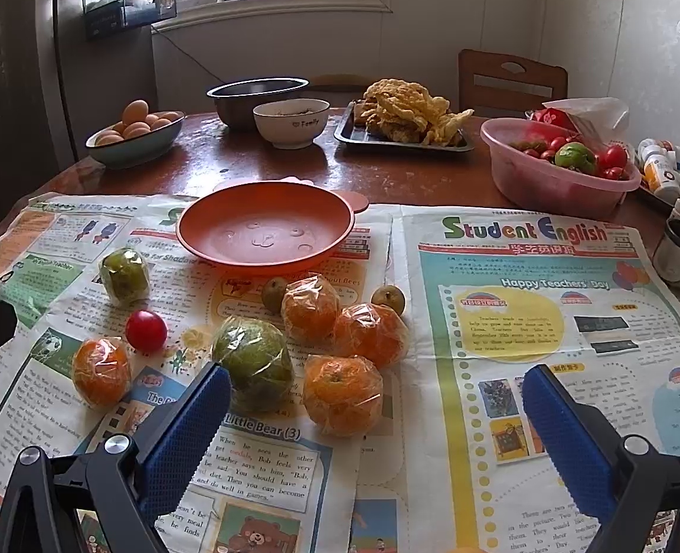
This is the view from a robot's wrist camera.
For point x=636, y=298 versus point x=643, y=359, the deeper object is point x=636, y=298.
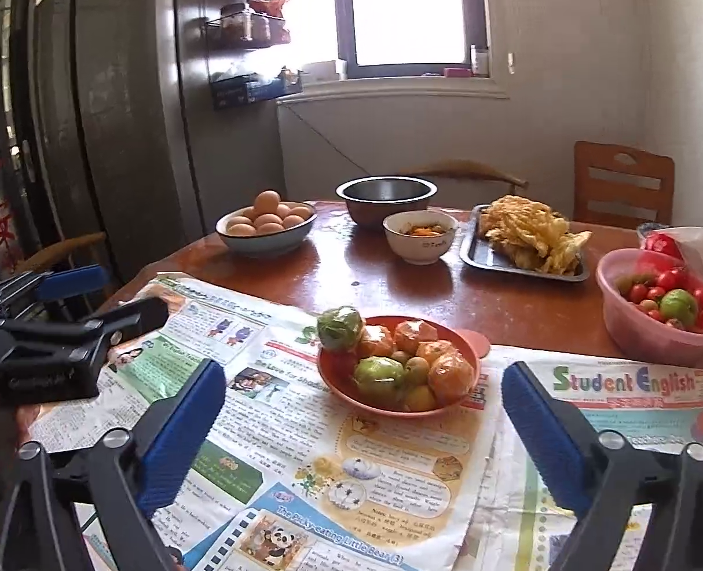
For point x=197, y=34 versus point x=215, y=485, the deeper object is point x=197, y=34.
